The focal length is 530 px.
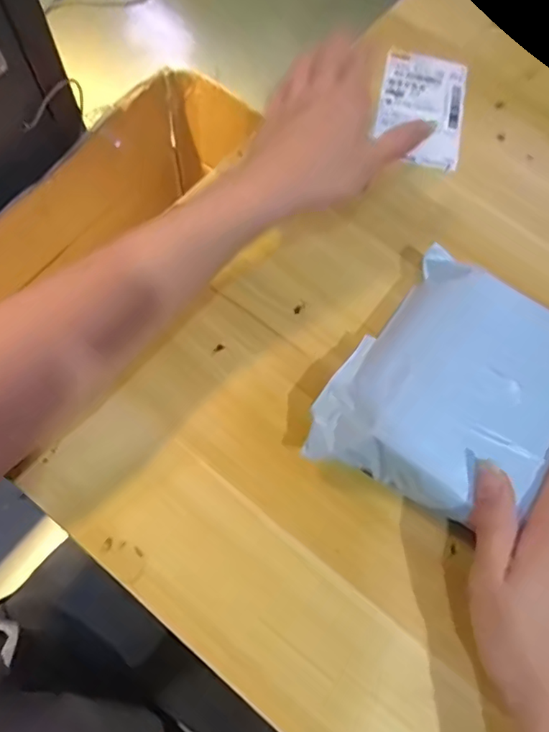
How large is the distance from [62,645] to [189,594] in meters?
0.18

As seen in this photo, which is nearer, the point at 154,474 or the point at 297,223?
the point at 154,474

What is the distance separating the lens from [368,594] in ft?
1.09

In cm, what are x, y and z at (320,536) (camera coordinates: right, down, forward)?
(3.0, 11.1, 34.4)

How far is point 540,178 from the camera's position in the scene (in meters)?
0.47

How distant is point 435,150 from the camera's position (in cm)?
46.6

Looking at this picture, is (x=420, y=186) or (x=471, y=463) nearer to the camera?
(x=471, y=463)

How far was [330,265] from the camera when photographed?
41.9 cm

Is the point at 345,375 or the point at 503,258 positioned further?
the point at 503,258

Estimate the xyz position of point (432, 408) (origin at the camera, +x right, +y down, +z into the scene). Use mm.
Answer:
(95, 25, 319)

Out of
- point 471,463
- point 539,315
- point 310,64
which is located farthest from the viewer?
point 310,64

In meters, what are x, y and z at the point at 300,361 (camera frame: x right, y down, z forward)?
(0.019, -0.003, 0.388)

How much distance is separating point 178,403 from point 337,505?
0.431 ft

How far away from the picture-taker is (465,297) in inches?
13.86

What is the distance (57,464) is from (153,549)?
0.284 ft

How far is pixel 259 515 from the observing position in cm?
34.5

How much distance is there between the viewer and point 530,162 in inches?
18.59

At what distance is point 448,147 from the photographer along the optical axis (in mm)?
470

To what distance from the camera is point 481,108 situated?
1.601ft

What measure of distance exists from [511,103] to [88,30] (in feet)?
4.82

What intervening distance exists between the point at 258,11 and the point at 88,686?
1681 mm

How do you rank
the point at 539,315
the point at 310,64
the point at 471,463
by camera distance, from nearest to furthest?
the point at 471,463 → the point at 539,315 → the point at 310,64

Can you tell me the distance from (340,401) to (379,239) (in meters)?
0.16
